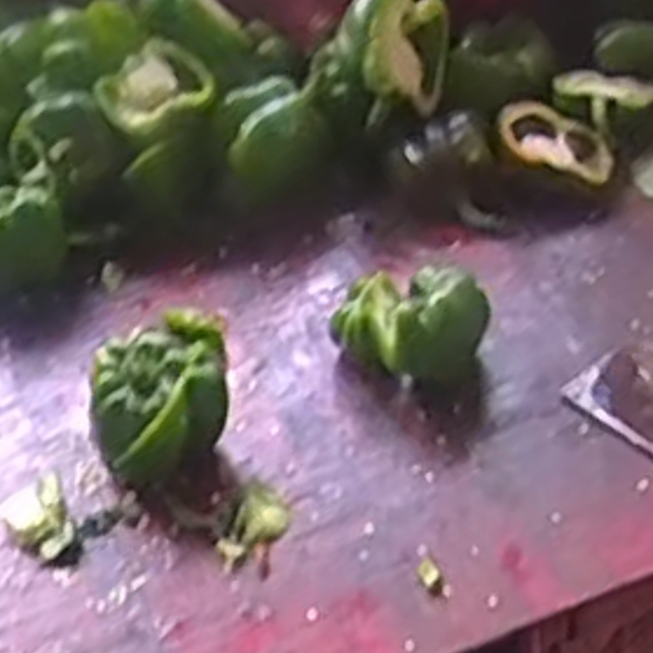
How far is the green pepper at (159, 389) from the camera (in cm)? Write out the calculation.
Endpoints: (167, 311), (167, 483)
True size ~ 10.2 cm
Apparent size = 483 - 311 = 172 px
Focal length ~ 1310 px
Distance from the camera = focal length * true size / apparent size = 1310 * 10.2 / 172 = 77.7 cm
